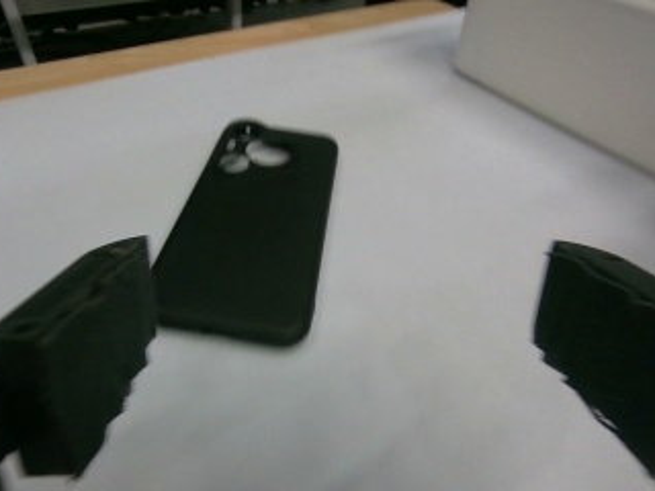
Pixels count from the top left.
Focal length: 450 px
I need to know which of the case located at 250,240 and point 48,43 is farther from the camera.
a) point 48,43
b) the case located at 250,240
a)
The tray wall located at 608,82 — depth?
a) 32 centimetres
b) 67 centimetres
a)
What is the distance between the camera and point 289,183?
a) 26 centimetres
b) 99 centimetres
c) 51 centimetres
a)
